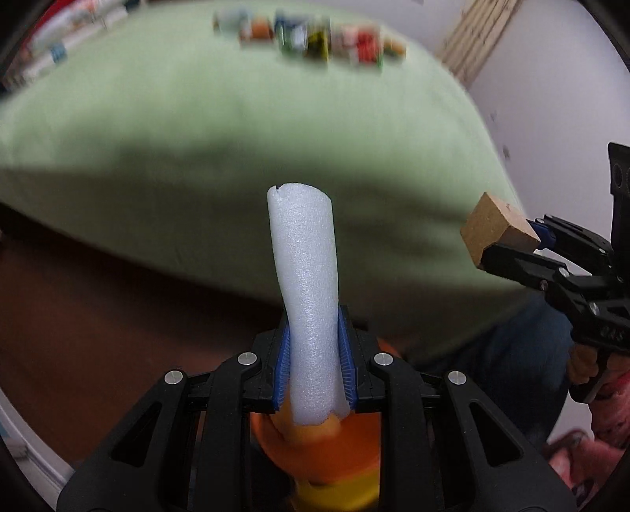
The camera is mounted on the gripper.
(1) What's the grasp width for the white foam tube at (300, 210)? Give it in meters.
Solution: Approximately 0.025 m
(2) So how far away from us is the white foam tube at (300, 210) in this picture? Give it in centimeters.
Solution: Approximately 11.6 cm
